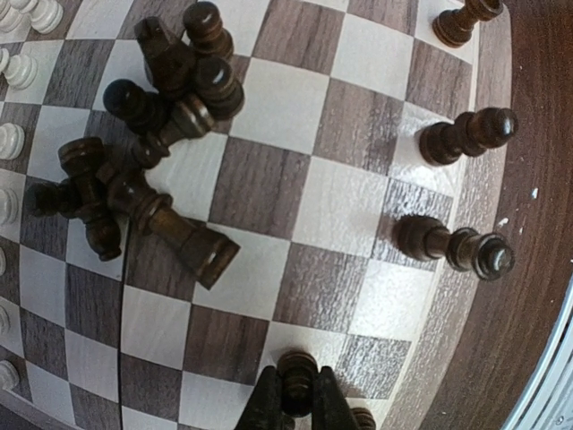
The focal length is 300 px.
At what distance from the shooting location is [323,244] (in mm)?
106

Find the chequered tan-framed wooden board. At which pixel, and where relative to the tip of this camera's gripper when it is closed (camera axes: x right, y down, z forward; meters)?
(269,180), offset (-0.010, -0.067, 0.009)

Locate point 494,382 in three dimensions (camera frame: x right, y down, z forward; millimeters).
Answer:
(131, 104, 150)

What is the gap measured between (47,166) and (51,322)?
0.068 meters

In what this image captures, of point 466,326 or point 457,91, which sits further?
point 466,326

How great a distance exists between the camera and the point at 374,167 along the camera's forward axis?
4.13 inches

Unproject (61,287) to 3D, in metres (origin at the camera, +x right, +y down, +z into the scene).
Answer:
(-0.097, 0.027, 0.098)

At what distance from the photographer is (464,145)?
0.081 m

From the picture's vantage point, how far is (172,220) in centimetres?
8.9

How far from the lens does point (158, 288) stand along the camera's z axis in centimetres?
10.2

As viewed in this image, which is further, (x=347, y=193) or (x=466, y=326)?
(x=466, y=326)

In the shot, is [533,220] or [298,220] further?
[533,220]

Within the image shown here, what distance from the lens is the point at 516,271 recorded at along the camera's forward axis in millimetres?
143

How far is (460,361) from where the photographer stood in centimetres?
14.5

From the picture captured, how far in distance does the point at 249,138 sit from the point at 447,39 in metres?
0.093

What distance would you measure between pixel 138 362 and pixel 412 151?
13.7 centimetres

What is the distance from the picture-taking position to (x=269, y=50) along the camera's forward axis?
0.097 m

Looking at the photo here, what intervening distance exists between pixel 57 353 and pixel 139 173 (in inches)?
3.79
